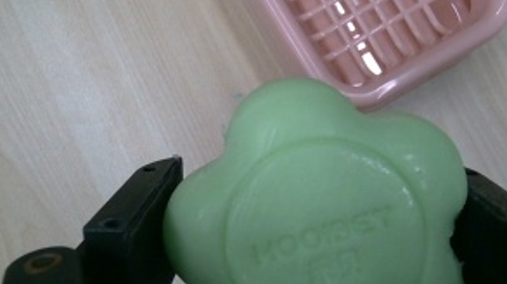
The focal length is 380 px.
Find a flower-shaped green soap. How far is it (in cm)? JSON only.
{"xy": [308, 222], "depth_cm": 6.9}
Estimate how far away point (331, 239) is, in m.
0.069
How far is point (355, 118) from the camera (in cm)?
7.4
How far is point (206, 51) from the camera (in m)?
0.172
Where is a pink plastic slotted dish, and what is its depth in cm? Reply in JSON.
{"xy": [372, 14], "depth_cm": 15.7}
